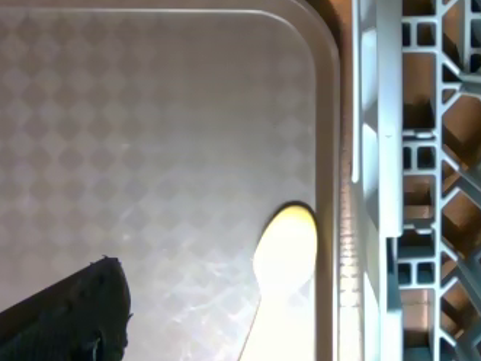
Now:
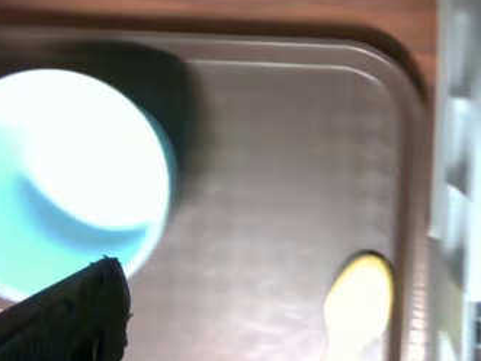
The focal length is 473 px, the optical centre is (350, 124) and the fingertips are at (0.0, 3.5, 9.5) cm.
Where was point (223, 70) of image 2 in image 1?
[124, 19]
